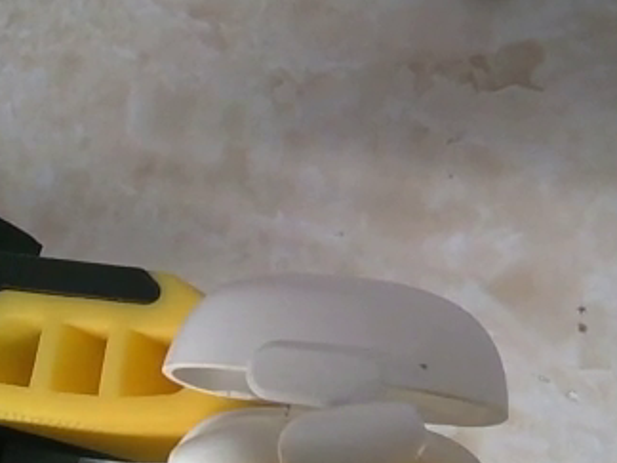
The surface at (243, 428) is 28cm above the work surface.
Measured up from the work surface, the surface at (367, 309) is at 28cm.
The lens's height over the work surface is 36cm.
